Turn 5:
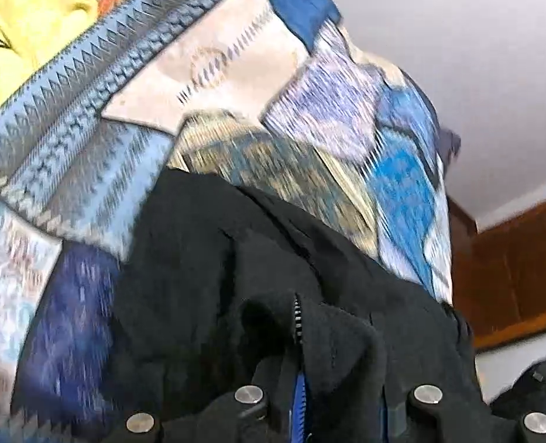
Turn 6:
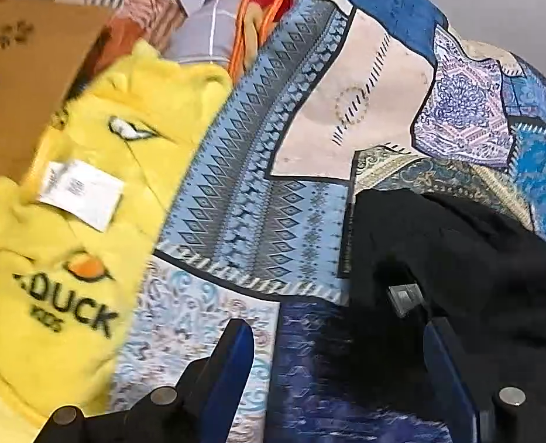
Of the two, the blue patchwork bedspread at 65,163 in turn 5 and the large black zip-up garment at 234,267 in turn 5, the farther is the blue patchwork bedspread.
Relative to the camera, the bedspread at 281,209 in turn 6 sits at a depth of thirty-eight centimetres.
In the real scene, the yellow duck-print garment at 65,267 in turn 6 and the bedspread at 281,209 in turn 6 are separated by twenty-two centimetres, point to point.
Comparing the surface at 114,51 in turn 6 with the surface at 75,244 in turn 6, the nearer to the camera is the surface at 75,244 in turn 6.
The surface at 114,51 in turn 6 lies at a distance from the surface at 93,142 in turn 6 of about thirty-seven centimetres.
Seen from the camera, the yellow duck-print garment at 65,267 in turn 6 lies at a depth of twenty-three centimetres.
